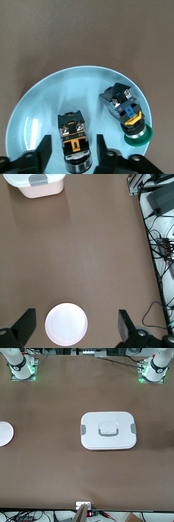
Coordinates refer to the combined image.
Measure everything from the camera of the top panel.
Input: Say the depth of the green round cap at column 139, row 139. Use meters. Roughly is fine.
Output: The camera depth at the green round cap at column 139, row 139 is 0.18 m.
Input: closer one? the orange switch at column 74, row 139 / pixel column 132, row 18
Output: From the camera's viewpoint, the closer of the orange switch at column 74, row 139 and pixel column 132, row 18 is the orange switch at column 74, row 139.
Input: Of pixel column 172, row 128 and pixel column 43, row 43, which has the smaller depth?
Output: Comparing pixel column 172, row 128 and pixel column 43, row 43, the smaller distance from the camera belongs to pixel column 43, row 43.
Input: Give me the depth of pixel column 106, row 54. Use meters. Roughly is fine.
Output: Along the camera's viewing axis, pixel column 106, row 54 is 0.18 m out.
Input: Tell me how far into the scene the round pale-blue plate at column 38, row 108 sits, measured from the camera. Use meters. Roughly is fine.
Output: Along the camera's viewing axis, the round pale-blue plate at column 38, row 108 is 0.17 m out.
Input: I want to know how far pixel column 50, row 87 is from the camera. Use meters. Roughly is fine.
Output: Pixel column 50, row 87 sits 0.17 m from the camera.
